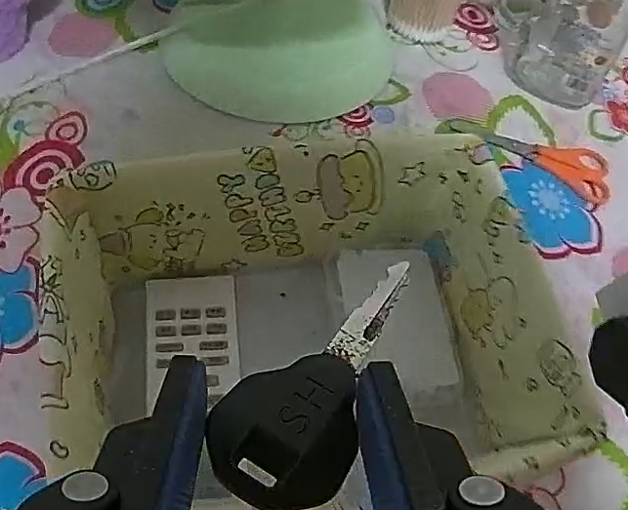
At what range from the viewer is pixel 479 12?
0.500 metres

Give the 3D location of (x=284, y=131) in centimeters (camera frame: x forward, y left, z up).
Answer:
(38.7, 1.9, 8.1)

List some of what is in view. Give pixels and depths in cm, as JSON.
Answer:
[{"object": "white remote control", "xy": [192, 317], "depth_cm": 28.1}, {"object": "black-headed key", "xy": [289, 426], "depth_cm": 11.1}, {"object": "yellow-green storage box", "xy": [269, 192], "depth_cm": 26.3}, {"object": "grey block", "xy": [424, 290], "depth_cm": 29.3}]

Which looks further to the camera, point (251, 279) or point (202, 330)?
point (251, 279)

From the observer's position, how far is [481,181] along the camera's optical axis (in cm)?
26.5

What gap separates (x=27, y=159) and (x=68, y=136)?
0.032 m

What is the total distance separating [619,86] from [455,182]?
0.306 m

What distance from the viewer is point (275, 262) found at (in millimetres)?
302

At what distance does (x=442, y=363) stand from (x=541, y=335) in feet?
0.187

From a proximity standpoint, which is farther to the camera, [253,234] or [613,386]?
[253,234]

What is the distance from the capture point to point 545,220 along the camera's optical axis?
37.7cm

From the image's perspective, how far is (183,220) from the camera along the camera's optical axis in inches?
10.24

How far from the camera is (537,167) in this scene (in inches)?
15.92

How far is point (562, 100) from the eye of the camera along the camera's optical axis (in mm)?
437

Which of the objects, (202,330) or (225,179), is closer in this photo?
(225,179)

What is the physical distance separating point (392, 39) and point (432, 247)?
8.79 inches

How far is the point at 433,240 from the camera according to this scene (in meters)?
0.309

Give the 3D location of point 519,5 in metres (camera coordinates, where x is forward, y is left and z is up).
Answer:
(0.422, -0.164, 0.193)
